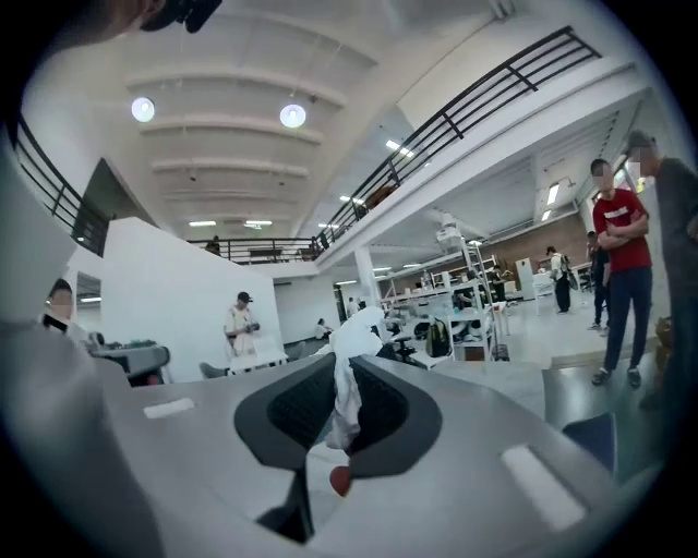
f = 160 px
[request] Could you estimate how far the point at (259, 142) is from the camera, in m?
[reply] 3.764 meters
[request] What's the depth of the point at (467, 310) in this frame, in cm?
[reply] 207.4 centimeters
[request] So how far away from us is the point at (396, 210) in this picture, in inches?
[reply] 97.2 inches
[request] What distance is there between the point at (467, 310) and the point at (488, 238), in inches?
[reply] 170.9 inches
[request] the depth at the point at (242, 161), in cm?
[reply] 412.0 centimeters
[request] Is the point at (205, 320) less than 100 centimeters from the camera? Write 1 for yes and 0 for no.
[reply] 0
